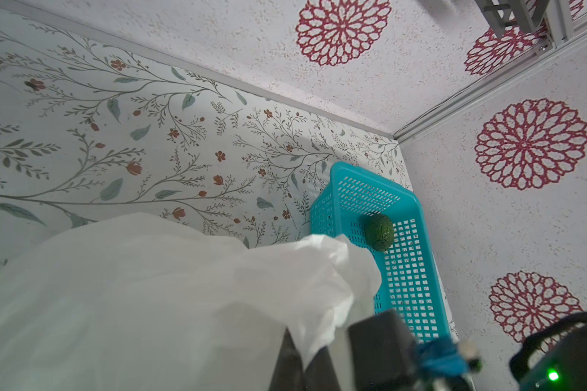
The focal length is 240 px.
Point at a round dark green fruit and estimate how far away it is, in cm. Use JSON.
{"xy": [380, 225], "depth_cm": 52.9}
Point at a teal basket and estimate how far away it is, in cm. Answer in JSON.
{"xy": [360, 194], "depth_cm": 47.1}
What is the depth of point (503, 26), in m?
0.378
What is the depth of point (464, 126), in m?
0.714
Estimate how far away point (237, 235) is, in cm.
35.7
